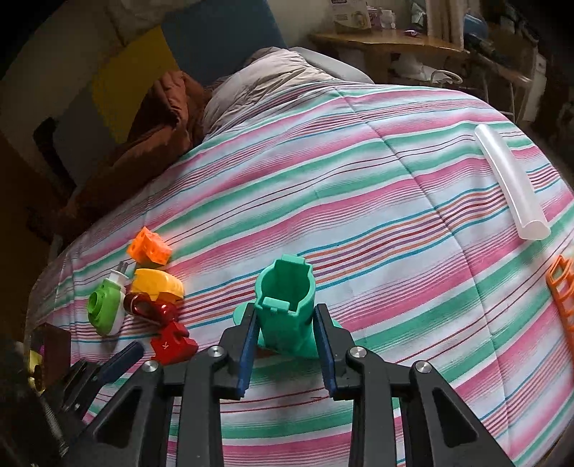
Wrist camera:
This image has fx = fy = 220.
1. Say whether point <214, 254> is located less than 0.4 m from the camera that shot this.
yes
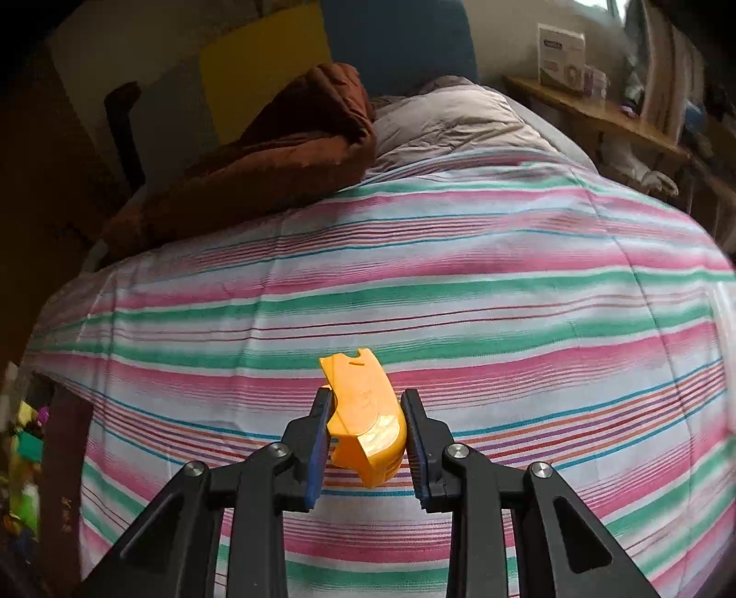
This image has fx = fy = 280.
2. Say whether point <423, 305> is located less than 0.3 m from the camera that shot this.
yes
